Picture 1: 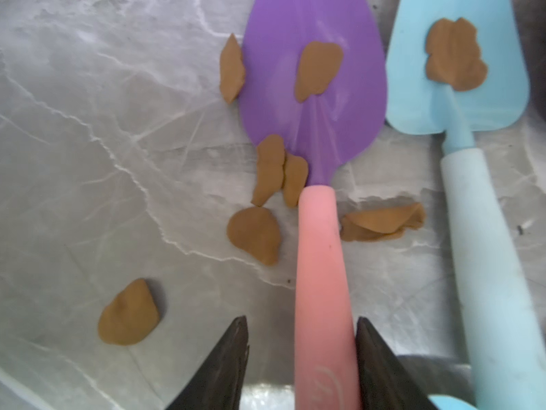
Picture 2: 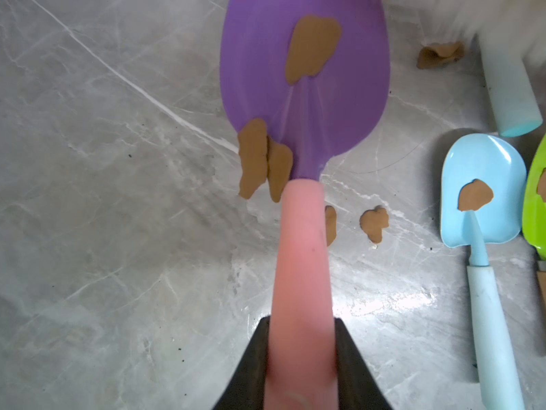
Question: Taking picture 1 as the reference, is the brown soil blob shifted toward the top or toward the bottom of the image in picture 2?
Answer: Toward the bottom.

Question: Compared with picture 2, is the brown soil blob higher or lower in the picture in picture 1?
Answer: Higher.

